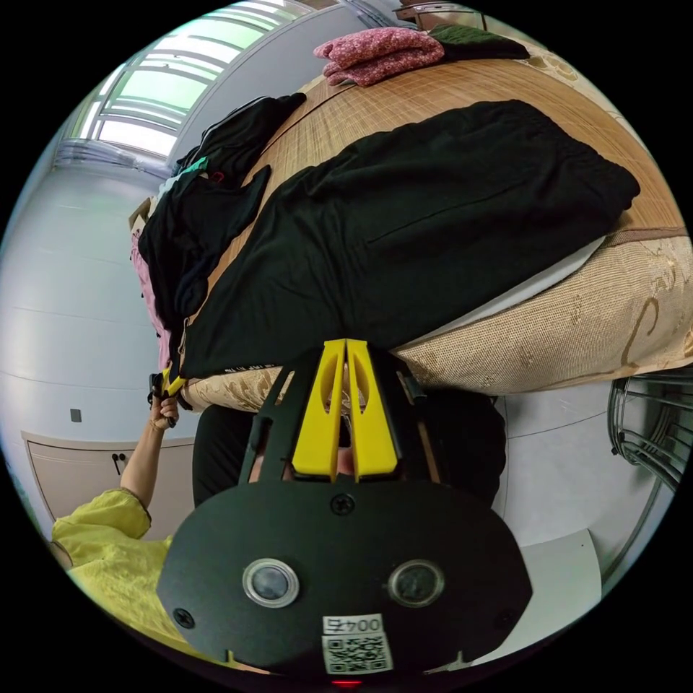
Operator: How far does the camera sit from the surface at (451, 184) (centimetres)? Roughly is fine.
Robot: Depth: 11 centimetres.
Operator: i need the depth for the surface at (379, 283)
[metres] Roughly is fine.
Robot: It's roughly 0.15 metres from the lens.
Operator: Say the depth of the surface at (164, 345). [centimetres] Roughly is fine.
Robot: About 80 centimetres from the camera.
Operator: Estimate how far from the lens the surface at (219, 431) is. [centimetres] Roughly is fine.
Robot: Estimated at 41 centimetres.
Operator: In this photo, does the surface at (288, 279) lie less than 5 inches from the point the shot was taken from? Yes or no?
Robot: No
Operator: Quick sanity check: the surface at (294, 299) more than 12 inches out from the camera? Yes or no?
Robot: No
